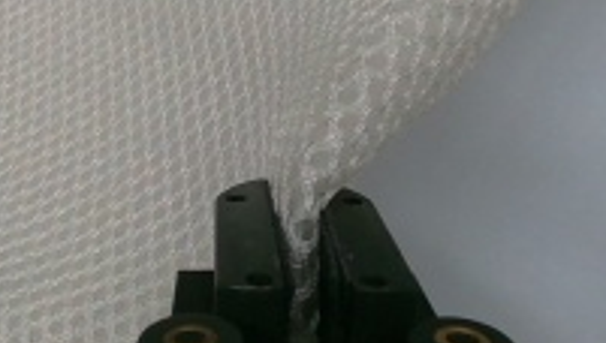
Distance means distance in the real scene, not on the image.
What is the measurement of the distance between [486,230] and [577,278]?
0.02 meters

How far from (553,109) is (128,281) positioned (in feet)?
0.36

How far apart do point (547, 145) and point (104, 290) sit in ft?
0.36

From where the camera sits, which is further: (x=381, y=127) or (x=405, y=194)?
(x=405, y=194)

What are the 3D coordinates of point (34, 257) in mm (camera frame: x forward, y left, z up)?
(148, 63, -20)

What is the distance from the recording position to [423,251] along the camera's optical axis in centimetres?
15.4

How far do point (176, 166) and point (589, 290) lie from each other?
97 millimetres

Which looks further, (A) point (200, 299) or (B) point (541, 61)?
(B) point (541, 61)

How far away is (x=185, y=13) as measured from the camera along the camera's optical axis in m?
0.17

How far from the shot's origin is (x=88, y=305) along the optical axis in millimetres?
139

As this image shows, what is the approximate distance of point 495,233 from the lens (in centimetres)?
15.6

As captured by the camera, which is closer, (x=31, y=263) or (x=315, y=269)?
(x=315, y=269)

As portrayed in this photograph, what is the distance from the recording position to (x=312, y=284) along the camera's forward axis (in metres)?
0.10

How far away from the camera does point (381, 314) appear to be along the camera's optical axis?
0.08 metres

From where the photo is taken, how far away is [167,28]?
0.557 feet

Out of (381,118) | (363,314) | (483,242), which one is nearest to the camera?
(363,314)

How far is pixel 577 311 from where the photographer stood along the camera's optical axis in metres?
0.15

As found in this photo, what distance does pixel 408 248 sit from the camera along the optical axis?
154mm

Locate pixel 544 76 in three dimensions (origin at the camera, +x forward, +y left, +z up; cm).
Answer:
(17.3, -6.0, 2.3)

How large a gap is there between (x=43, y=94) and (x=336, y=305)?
117 mm

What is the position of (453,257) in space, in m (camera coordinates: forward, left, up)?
(0.153, -0.034, -0.020)

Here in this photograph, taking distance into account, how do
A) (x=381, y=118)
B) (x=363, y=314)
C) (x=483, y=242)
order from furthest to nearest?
(x=483, y=242) > (x=381, y=118) > (x=363, y=314)
